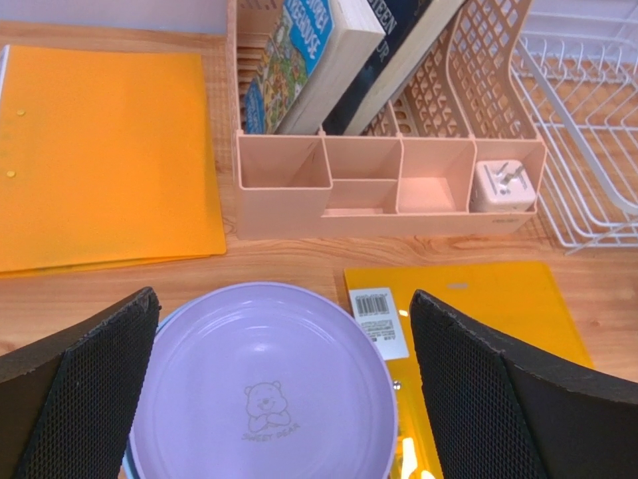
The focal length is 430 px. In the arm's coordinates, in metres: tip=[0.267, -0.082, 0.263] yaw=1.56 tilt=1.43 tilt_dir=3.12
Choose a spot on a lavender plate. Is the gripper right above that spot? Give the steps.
Lavender plate: at (266, 404)
Going straight down, the gripper lands at: (247, 420)
Offset right in the picture ~ 0.016 m
Offset up in the picture ~ 0.013 m
Picture right, in the arm's axes = (cos(yaw), sin(yaw)) = (cos(1.56), sin(1.56)) = (0.011, 1.000)
Picture up, in the arm's axes = (-sin(yaw), cos(yaw)) = (-1.000, 0.011)
Move = offset right * picture right + offset up * picture up = 0.016 * (0.011, 1.000) + 0.013 * (-1.000, 0.011) = (-0.013, 0.016) m
Goal = tip + move = (0.267, -0.082) + (-0.013, 0.016) = (0.254, -0.066) m
Length of the move = sqrt((-0.013)**2 + 0.016**2) = 0.021 m
Lined up (within 0.02 m)? 0.021 >= 0.02, so no
